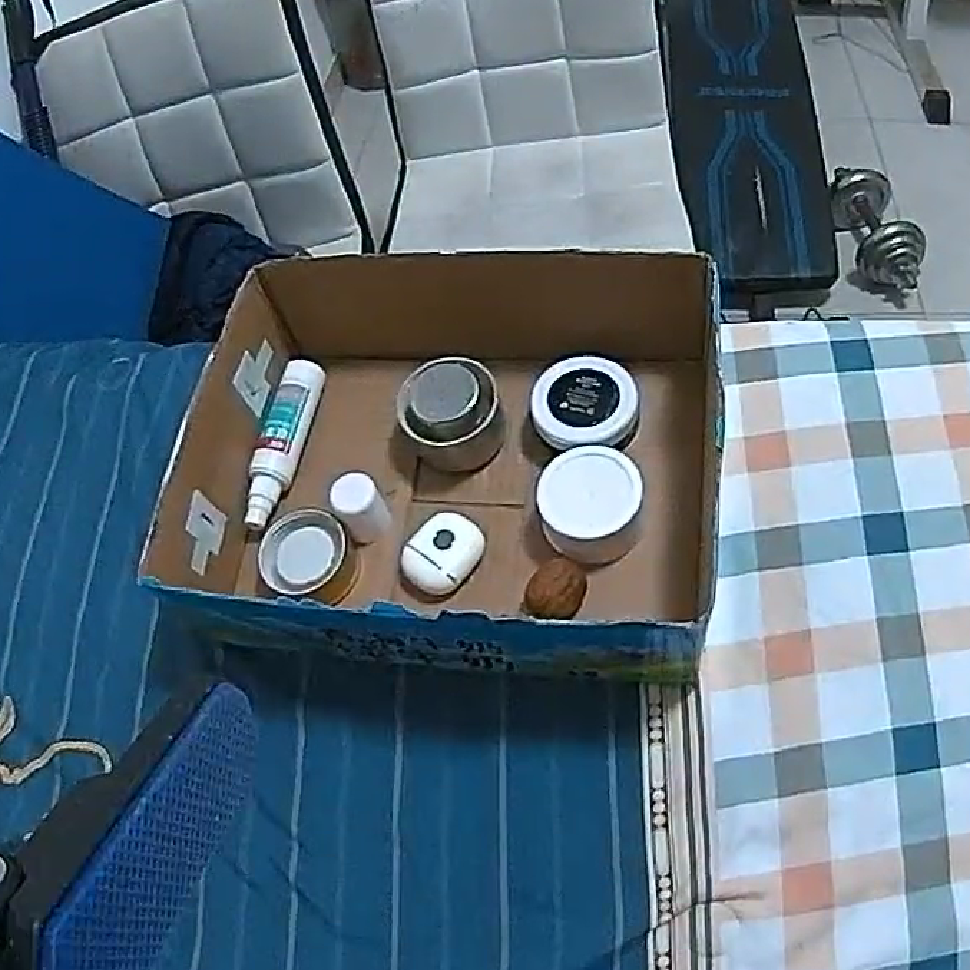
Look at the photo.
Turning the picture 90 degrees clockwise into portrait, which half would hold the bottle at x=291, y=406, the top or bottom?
top
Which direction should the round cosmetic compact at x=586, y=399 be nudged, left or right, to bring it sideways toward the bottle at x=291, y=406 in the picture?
left
